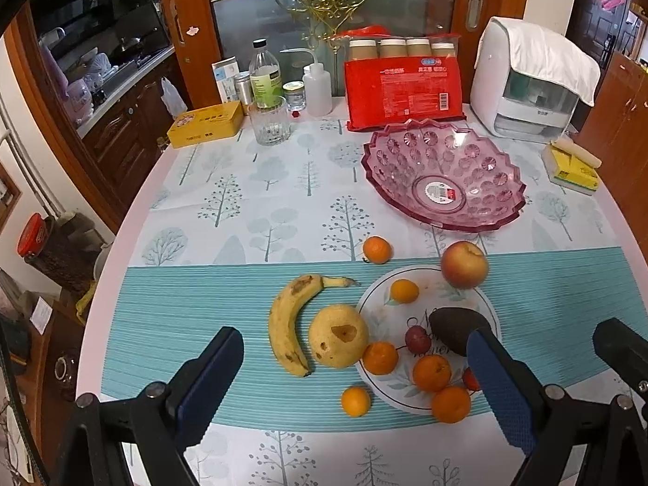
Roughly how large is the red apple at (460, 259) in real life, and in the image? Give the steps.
Real size ~ 6.4 cm
Opposite edges: (451, 244), (476, 286)
Apparent size = sqrt((476 - 451)**2 + (286 - 244)**2) = 49 px
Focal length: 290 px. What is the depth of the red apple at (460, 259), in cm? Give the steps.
Depth = focal length * real size / apparent size = 290 * 6.4 / 49 = 37.9 cm
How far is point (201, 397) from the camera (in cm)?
7.4
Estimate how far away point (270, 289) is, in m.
0.386
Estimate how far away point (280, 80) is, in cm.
59.1
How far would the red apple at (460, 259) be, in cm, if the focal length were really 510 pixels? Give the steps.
Depth = focal length * real size / apparent size = 510 * 6.4 / 49 = 66.6 cm
